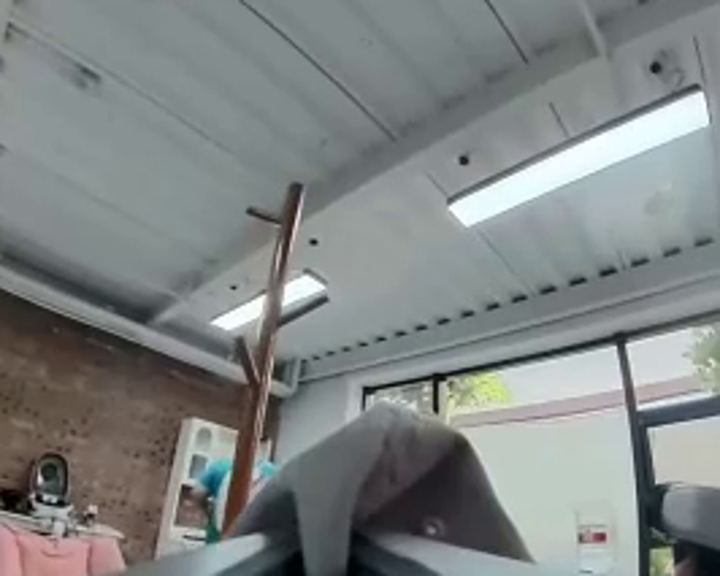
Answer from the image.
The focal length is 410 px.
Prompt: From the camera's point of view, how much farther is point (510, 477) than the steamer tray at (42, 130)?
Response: not visible

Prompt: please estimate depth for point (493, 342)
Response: 3.55 m

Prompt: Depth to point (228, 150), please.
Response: 2.19 m

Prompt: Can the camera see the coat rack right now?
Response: yes

